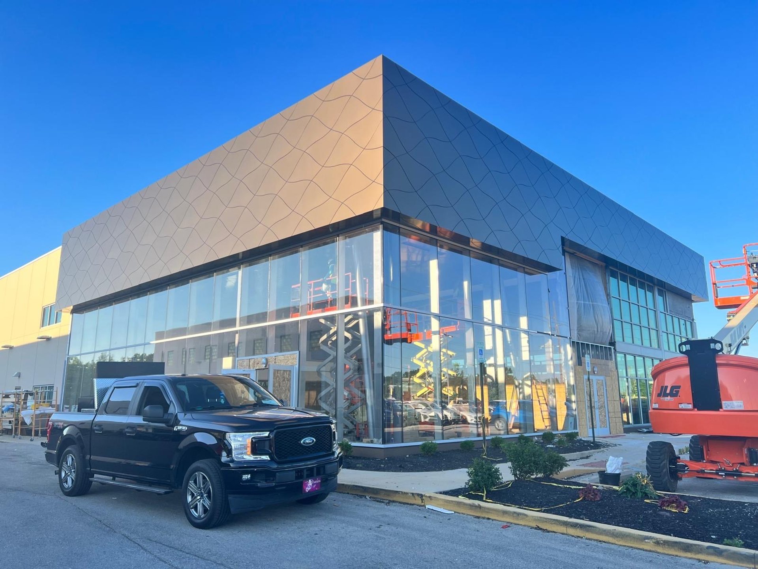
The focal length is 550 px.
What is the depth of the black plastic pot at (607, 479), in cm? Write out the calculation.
Opposite edges: (598, 476), (620, 479)
Physical size ≈ 37.3 cm
Size in the image = √((620 − 598)² + (479 − 476)²) = 22 px
Distance = focal length × physical size / size in the image = 550 × 37.3 / 22 = 932.5 cm
